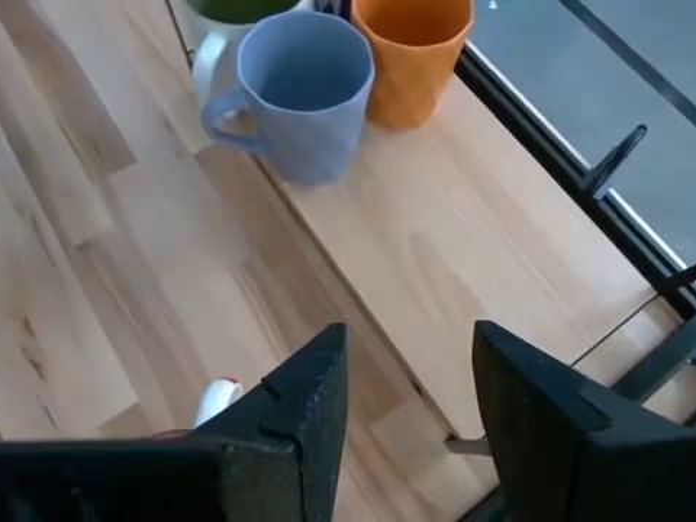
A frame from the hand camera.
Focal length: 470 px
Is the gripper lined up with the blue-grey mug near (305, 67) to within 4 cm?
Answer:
nope
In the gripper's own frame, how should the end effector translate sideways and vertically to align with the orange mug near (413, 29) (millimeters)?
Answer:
To center the orange mug near (413, 29) on the tool axis, the gripper moves 25 mm right and 99 mm up.
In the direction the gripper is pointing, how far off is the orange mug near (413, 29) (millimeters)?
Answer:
Something like 324 mm.
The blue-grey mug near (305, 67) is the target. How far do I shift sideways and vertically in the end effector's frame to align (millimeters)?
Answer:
It's 58 mm left and 69 mm up in the gripper's frame.
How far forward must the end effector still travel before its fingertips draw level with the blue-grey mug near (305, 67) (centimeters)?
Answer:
The blue-grey mug near (305, 67) is 28 cm ahead.
